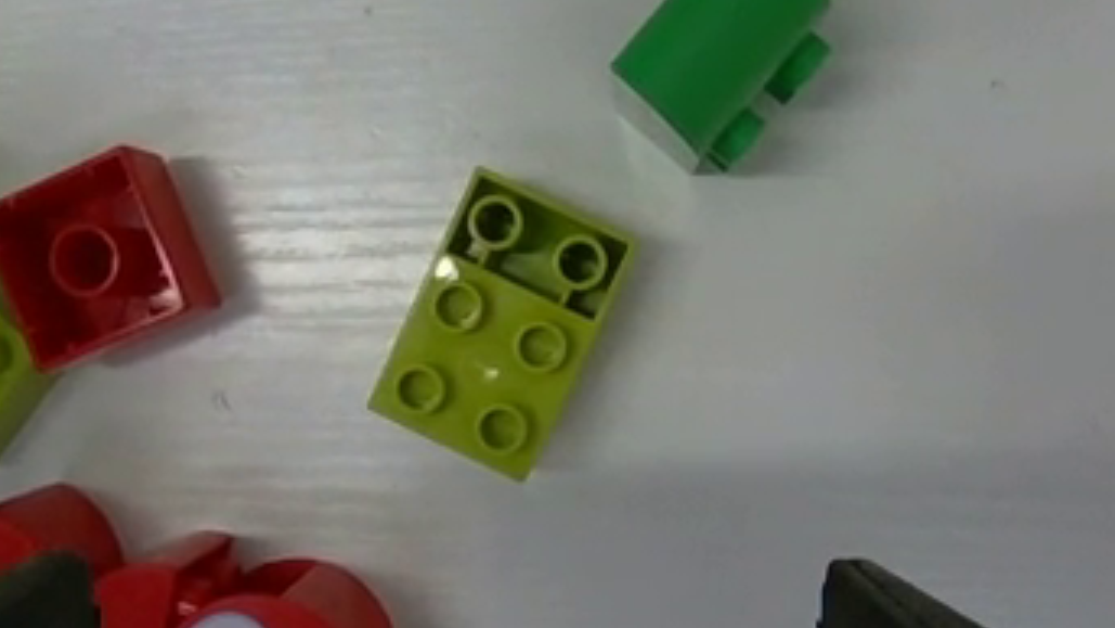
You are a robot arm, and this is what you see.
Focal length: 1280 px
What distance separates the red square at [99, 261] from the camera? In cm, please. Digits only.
23.6

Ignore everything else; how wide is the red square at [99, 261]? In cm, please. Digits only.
3.5

